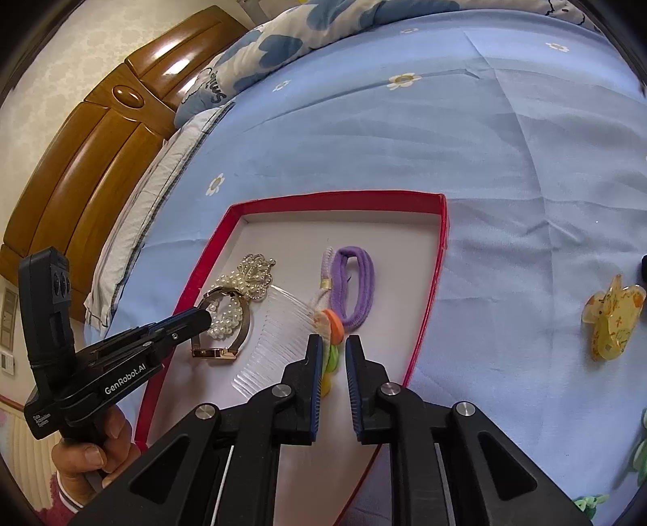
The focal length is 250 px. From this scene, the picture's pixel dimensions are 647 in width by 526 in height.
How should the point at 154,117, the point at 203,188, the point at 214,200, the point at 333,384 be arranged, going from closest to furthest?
the point at 333,384 → the point at 214,200 → the point at 203,188 → the point at 154,117

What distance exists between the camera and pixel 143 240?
47.0cm

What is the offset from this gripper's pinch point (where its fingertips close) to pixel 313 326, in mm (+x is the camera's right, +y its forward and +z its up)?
(-11, 28, 6)

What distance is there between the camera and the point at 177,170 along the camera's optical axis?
1.718 feet

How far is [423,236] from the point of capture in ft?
0.476

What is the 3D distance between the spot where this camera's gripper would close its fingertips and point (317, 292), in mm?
46

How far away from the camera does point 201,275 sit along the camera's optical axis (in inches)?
8.83

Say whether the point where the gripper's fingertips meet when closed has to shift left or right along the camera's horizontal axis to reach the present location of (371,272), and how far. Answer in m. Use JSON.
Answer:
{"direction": "right", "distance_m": 0.025}

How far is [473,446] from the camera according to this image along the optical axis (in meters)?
0.048

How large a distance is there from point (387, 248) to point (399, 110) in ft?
0.548

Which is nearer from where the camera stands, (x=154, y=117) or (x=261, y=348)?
(x=261, y=348)

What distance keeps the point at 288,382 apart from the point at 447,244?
0.381 ft

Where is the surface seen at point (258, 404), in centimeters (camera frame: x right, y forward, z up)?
(-2.2, 7.0, -4.0)

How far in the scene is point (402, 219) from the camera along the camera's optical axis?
0.508ft

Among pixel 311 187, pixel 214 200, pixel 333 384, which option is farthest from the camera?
pixel 214 200

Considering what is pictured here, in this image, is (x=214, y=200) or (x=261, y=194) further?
(x=214, y=200)

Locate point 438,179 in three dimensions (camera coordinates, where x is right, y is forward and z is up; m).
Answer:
(0.079, 0.157, 0.070)

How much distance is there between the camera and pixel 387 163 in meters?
0.188

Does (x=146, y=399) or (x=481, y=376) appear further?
(x=146, y=399)

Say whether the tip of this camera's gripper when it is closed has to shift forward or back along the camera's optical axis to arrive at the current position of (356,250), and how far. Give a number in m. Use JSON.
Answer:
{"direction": "forward", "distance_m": 0.028}

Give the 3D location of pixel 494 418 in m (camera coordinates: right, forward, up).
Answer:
(0.080, 0.086, -0.068)

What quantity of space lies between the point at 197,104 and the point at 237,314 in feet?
2.865

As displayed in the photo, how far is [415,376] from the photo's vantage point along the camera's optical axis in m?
0.116

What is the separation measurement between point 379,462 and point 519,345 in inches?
3.67

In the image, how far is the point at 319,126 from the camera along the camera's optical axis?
0.267 metres

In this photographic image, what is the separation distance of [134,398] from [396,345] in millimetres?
342

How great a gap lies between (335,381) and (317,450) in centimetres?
4.5
